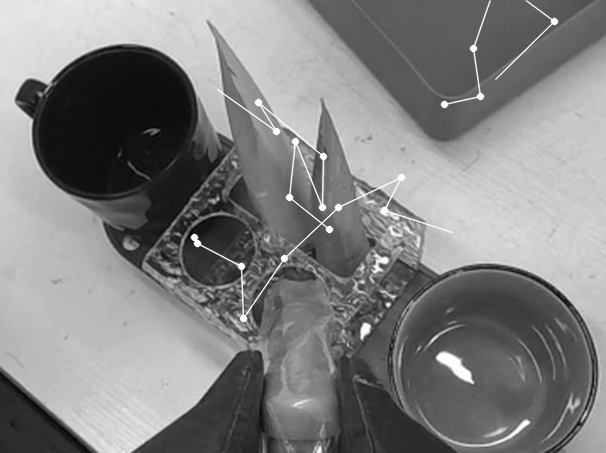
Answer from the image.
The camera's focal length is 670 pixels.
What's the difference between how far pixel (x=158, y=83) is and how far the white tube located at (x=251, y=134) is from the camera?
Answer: Pixel (x=158, y=83) sits 11 centimeters further back.
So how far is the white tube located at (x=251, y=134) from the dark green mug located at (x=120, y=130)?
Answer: 18 centimeters or so.
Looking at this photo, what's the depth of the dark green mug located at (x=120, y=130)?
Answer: Roughly 42 centimeters from the viewpoint.
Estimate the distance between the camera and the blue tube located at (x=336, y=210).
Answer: Somewhere near 27 centimeters.
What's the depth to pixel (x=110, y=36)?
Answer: Estimated at 51 centimeters.
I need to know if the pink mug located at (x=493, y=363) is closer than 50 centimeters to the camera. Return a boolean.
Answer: true
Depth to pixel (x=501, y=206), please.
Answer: Pixel (x=501, y=206) sits about 42 centimeters away.
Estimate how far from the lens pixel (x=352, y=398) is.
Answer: About 11 centimeters.
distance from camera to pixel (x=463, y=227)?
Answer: Depth: 42 centimeters.
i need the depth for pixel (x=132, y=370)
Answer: Maybe 42 centimeters.
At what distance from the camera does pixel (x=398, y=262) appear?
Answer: Depth: 32 centimeters.
